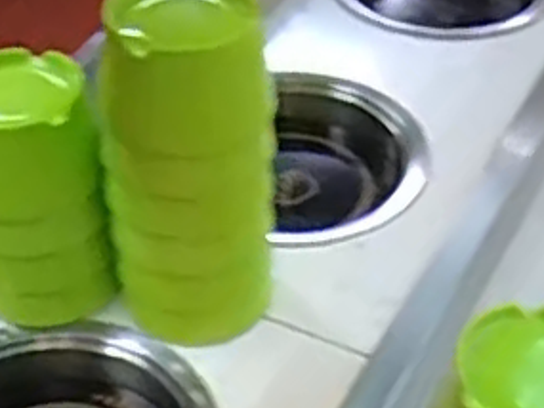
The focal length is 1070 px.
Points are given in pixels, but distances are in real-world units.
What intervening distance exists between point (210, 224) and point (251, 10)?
0.14 metres

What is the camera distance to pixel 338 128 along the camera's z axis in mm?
973

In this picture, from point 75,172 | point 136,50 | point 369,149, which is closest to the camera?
point 136,50

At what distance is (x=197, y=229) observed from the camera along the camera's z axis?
2.241 feet

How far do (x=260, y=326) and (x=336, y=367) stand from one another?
0.06m

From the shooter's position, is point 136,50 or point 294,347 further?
point 294,347

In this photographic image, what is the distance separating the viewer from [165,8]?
0.65 metres

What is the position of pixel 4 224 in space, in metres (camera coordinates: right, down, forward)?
(-0.177, 0.013, 0.707)

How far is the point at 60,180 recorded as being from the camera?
69.0 cm

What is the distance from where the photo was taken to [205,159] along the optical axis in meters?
0.65

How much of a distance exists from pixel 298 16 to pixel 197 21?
50.8 centimetres

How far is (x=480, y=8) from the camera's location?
1.19 metres

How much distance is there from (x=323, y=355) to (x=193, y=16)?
0.26 m

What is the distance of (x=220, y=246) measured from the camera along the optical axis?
701 mm

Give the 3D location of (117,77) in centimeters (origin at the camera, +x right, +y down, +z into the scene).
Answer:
(-9.1, -7.4, 62.7)

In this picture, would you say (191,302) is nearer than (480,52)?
Yes

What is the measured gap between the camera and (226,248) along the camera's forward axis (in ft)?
2.32

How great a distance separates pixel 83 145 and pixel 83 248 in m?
0.08

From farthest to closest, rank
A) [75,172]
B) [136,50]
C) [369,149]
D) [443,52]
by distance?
1. [443,52]
2. [369,149]
3. [75,172]
4. [136,50]

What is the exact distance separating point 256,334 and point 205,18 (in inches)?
9.56

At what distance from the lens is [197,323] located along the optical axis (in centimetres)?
72.6

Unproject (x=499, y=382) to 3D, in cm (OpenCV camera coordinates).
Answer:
(11.9, 9.4, 56.9)
